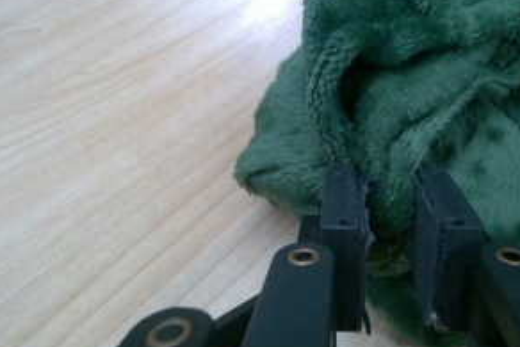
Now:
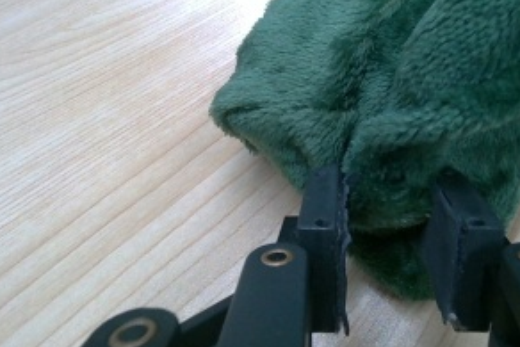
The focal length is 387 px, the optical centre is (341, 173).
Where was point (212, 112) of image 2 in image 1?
[236, 176]
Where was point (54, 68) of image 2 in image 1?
[69, 111]
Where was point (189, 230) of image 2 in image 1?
[214, 282]
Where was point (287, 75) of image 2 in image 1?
[303, 136]
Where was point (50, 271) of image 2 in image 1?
[82, 327]
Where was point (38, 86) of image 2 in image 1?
[55, 130]
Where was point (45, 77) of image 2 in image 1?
[61, 121]
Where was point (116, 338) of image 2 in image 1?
on the gripper
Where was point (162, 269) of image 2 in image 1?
hidden
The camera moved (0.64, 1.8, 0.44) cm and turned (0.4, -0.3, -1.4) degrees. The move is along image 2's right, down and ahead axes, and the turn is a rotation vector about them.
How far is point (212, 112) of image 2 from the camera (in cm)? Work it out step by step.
Same point in image 1: (236, 176)
Lens distortion: small
With the camera's turn undone = (236, 176) rotated by (-0.4, 0.3, 1.4) degrees = (238, 176)
Shift in y = 176 - 112 = 64 px
Pixels from centre = 176 - 173 = 3 px
Depth = (focal length * move down - pixels from centre * move ahead) / shift = (387 * 1.8 - 3 * 0.44) / 64 = (696.6 - 1.32) / 64 = 695.28 / 64 = 10.9 cm
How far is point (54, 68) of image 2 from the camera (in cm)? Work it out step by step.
Same point in image 1: (69, 111)
Lens distortion: small
With the camera's turn undone = (69, 111) rotated by (-0.4, 0.3, 1.4) degrees = (74, 107)
Shift in y = 107 - 68 = 39 px
Pixels from centre = 107 - 173 = -66 px
Depth = (focal length * move down - pixels from centre * move ahead) / shift = (387 * 1.8 - (-66) * 0.44) / 39 = (696.6 - (-29.04)) / 39 = 725.64 / 39 = 18.6 cm
